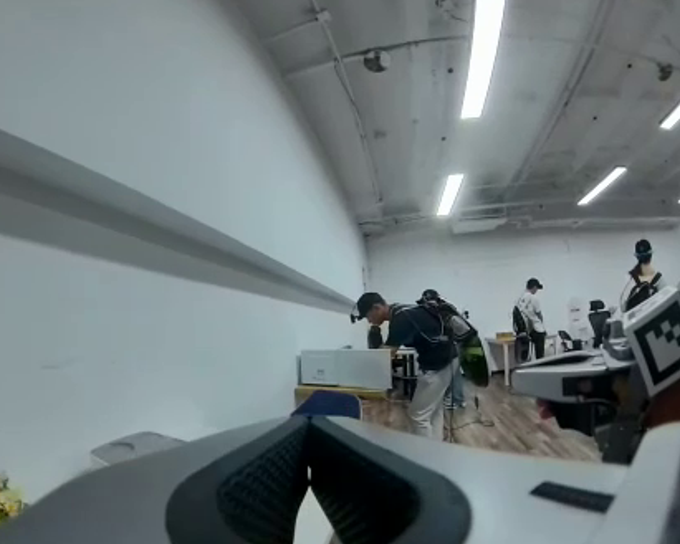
Estimate depth: pixel <478, 229>. [centimeters] Tell me briefly.
468 centimeters, roughly.
Does pixel <349, 336> lie beyond 200 centimeters of the camera?
yes
Work out how far pixel <384, 404> is from the camera's viewpoint. [centimeters] Tell me briefly.
326 centimeters, roughly.
Would pixel <268, 301> be farther from the viewpoint than pixel <252, 162>?
yes
How far away from the viewer does pixel <419, 273> sit in centimeters? Tell me briefly.
Roughly 494 centimeters.
